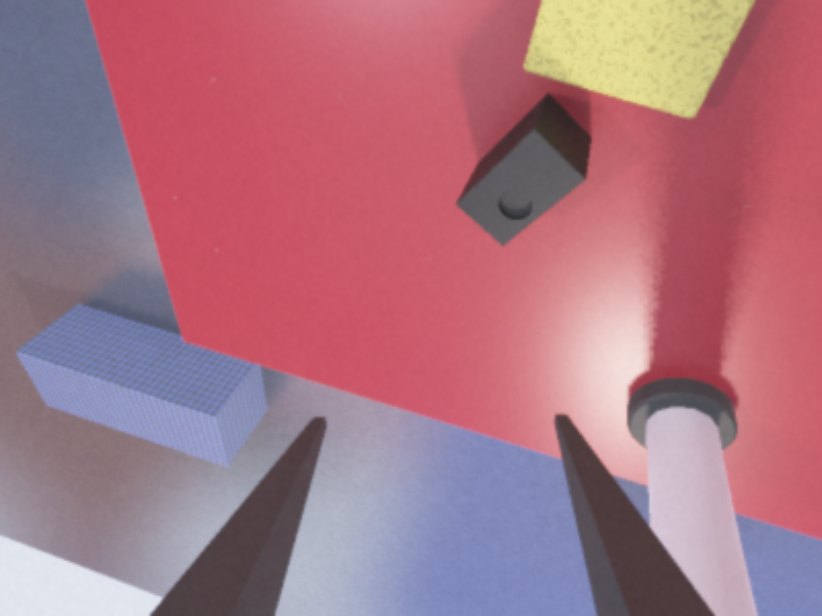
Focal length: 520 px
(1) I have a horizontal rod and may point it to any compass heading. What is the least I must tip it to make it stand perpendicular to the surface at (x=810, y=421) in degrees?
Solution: 90
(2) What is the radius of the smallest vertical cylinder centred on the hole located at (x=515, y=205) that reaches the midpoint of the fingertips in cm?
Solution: 2
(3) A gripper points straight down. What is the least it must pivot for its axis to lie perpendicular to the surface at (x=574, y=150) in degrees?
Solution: 89
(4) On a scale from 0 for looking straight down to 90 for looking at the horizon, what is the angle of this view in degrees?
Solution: 45
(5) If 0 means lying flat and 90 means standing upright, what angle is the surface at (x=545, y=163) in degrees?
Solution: 0
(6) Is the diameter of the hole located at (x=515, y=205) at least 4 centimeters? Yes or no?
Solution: No.
